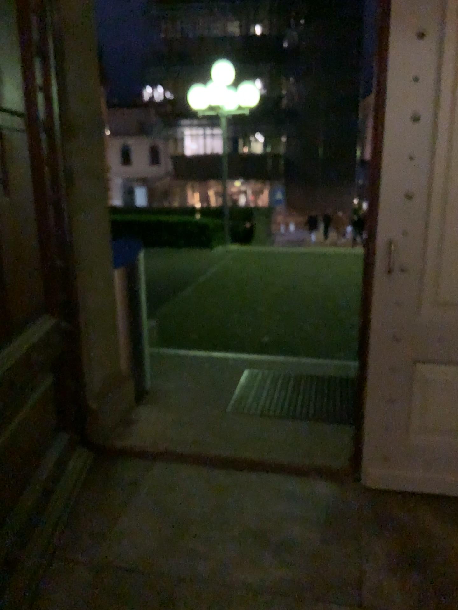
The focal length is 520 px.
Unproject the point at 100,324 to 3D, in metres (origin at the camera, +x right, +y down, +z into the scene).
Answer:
(-0.72, 0.14, 2.90)

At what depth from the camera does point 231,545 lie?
2.10m

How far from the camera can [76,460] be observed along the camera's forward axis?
2.44 meters

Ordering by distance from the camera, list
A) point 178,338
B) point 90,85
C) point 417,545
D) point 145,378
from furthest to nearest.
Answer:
point 178,338, point 145,378, point 90,85, point 417,545

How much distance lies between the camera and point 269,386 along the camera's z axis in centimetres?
358

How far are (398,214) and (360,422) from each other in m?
0.98

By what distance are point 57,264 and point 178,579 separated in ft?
4.59

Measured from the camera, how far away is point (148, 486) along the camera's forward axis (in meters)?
2.50

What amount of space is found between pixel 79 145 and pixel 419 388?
2.03 metres

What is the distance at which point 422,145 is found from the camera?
2.10 m

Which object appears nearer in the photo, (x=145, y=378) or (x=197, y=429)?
(x=197, y=429)

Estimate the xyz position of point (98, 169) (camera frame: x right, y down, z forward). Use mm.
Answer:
(-710, -705, 2824)

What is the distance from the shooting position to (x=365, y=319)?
7.67ft

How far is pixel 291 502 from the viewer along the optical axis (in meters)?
2.36

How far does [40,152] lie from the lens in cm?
221

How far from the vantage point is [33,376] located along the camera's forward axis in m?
2.02

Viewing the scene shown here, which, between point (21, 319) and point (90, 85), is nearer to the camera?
point (21, 319)

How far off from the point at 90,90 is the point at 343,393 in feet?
7.81

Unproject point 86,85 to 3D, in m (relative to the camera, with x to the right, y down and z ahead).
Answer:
(-0.72, -1.08, 2.62)

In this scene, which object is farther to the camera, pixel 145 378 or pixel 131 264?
pixel 145 378

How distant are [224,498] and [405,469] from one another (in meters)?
0.86

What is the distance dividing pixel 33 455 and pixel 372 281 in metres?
1.58

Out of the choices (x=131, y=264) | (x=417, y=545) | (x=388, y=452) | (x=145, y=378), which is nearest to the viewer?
(x=417, y=545)
